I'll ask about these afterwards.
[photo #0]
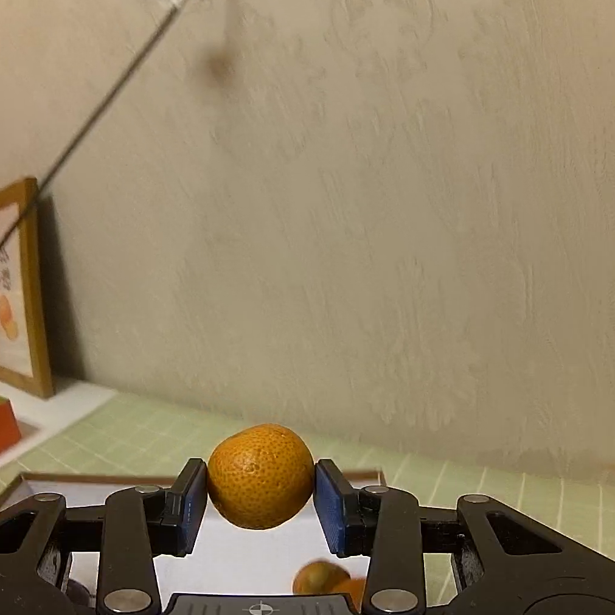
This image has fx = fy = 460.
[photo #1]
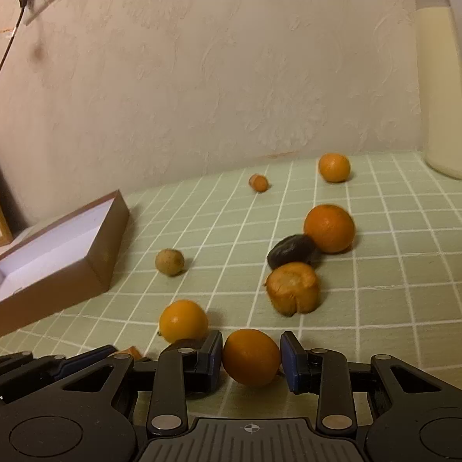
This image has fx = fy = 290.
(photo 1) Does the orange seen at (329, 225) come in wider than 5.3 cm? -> No.
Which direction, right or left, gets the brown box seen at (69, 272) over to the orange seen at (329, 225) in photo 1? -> Right.
